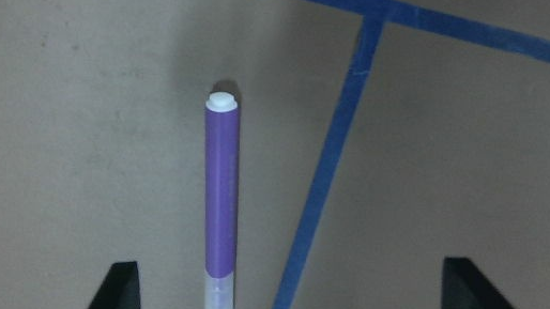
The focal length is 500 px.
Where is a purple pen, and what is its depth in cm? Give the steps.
Pixel: (220, 106)
Opposite edges: (206, 212), (236, 212)
Size in pixels = 236 - 206 = 30 px
Real size ≈ 1.5 cm
Depth = focal length × real size / size in pixels = 500 × 1.5 / 30 = 25.0 cm
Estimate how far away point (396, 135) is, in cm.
24.8
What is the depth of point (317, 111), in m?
0.244
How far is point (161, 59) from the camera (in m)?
0.236
